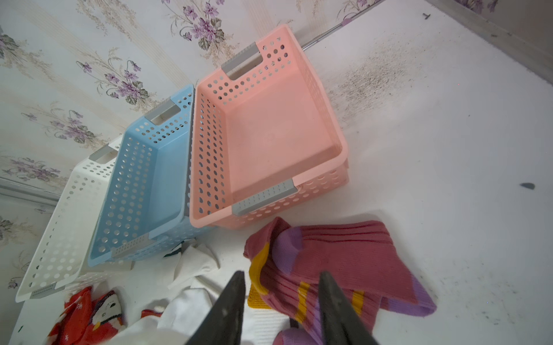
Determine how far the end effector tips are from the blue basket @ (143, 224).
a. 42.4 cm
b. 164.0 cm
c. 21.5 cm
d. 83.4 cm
a. 42.4 cm
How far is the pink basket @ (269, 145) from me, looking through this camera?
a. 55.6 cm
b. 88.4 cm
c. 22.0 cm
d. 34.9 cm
d. 34.9 cm
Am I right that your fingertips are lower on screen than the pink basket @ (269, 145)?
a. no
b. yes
b. yes
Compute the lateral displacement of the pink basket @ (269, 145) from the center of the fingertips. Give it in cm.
1.8 cm to the left
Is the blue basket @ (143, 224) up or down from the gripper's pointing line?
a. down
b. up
a. down
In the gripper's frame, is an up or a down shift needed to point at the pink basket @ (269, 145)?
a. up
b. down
b. down
